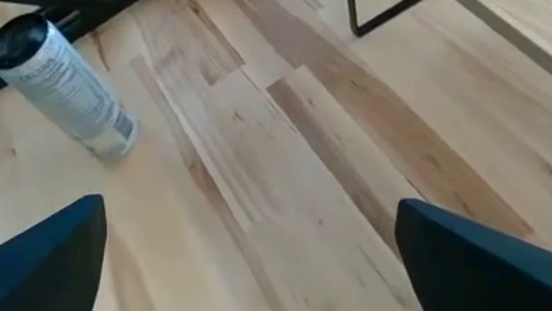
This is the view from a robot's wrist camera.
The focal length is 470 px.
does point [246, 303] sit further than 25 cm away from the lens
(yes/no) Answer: Yes
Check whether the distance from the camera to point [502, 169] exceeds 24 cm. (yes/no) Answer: Yes
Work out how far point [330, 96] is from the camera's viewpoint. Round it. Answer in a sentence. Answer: From the viewpoint of this photo, point [330, 96] is 44 cm away.
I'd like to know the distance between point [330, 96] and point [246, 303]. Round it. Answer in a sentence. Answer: A straight line from point [330, 96] to point [246, 303] would be 20 cm long.
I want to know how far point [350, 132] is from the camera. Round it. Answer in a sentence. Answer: Point [350, 132] appears at a camera distance of 41 cm.
